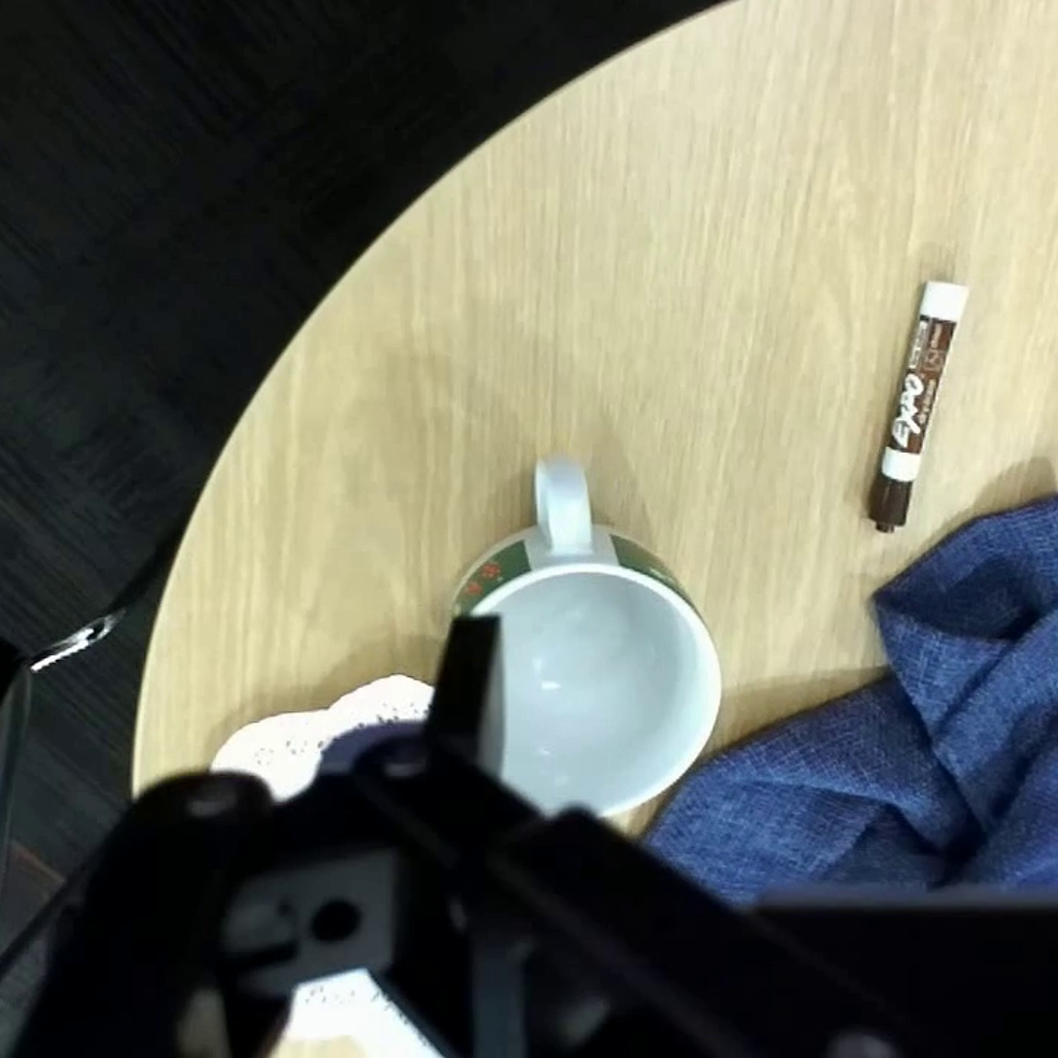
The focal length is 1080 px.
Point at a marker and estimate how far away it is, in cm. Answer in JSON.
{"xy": [941, 303], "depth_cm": 48.0}
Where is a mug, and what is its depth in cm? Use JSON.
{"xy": [609, 651], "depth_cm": 51.9}
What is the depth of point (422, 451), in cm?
49.6
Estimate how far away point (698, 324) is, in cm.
48.7
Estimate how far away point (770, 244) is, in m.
0.479
